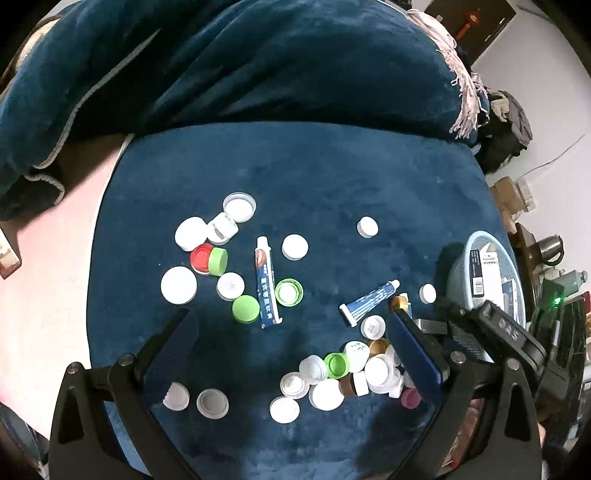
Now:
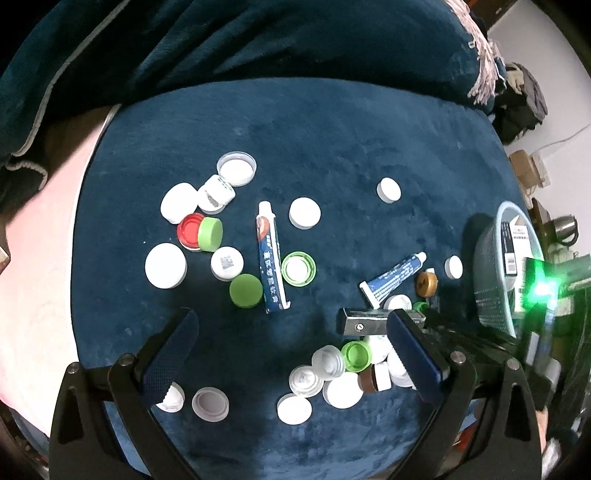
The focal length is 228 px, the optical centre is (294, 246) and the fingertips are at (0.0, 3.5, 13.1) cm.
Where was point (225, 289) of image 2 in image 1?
[228, 307]
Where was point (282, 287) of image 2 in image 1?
[276, 306]
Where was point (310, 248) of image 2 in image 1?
[299, 275]
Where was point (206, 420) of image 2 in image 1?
[208, 418]
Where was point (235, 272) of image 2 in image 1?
[237, 293]
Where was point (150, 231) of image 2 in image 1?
[164, 254]
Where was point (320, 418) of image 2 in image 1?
[307, 419]
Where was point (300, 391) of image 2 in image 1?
[290, 394]
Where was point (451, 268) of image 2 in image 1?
[425, 294]
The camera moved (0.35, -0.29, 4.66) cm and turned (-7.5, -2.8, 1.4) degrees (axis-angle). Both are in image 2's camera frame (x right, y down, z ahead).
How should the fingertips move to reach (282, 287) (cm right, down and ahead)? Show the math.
Same point in image 1: (276, 306)
Lens distortion: too large to triangulate
Estimated depth ≈ 19.3 cm
Right of the camera = (x - centre x) · depth / focal length = (282 - 294) · 19.3 / 228 = -1.0 cm
Down from the camera = (y - centre y) · depth / focal length = (287 - 246) · 19.3 / 228 = 3.5 cm
Offset = (right, down, depth) - fingertips = (-1.0, 3.5, 19.3) - (0.0, 3.5, 13.1) = (-1.0, 0.0, 6.2) cm
Would the fingertips close on that exact spot? no
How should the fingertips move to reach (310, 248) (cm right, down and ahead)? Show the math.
Same point in image 1: (299, 275)
Lens distortion: small
Without the rotation = (299, 275) rotated by (7.5, 2.8, -1.4) degrees = (310, 245)
Shift in y = 245 - 248 = -3 px, too small to triangulate
Estimated depth ≈ 21.9 cm
Right of the camera = (x - centre x) · depth / focal length = (310 - 294) · 21.9 / 228 = 1.5 cm
Down from the camera = (y - centre y) · depth / focal length = (248 - 246) · 21.9 / 228 = 0.2 cm
Offset = (right, down, depth) - fingertips = (1.5, 0.2, 21.9) - (0.0, 3.5, 13.1) = (1.5, -3.3, 8.8) cm
Would the fingertips close on that exact spot? no
